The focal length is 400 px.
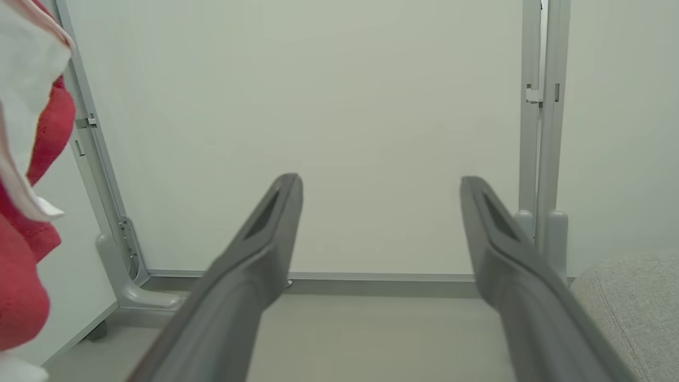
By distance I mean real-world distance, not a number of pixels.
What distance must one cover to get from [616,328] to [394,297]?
0.62m

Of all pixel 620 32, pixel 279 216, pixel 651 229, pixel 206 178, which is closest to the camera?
pixel 279 216

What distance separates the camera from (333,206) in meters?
0.92

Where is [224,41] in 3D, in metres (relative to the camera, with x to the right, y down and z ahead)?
(-0.239, -0.312, 0.818)

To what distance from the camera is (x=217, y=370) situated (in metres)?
0.07

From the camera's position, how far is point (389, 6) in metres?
0.72

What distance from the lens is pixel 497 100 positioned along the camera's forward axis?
2.443 ft

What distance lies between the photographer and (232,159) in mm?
925

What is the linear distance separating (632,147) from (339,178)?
588mm

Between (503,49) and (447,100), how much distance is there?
14.0 centimetres

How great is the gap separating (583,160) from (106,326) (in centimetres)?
114.4

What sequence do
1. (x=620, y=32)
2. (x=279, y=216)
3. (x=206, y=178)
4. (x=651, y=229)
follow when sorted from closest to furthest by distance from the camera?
(x=279, y=216)
(x=620, y=32)
(x=651, y=229)
(x=206, y=178)

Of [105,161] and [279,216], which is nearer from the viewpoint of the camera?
[279,216]

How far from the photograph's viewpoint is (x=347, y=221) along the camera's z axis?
922 mm

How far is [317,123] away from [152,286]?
67.5 cm

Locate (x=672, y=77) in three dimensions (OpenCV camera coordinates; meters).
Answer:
(0.601, -0.203, 0.651)

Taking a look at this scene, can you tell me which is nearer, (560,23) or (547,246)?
(560,23)

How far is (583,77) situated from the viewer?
68.9 cm

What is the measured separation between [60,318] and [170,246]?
0.28 metres

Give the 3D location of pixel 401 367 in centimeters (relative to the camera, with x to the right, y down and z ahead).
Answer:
(12.1, 34.0, 79.1)

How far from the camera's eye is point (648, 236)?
76.7cm

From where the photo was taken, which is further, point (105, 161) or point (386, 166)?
point (105, 161)

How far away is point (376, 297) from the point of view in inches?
38.79
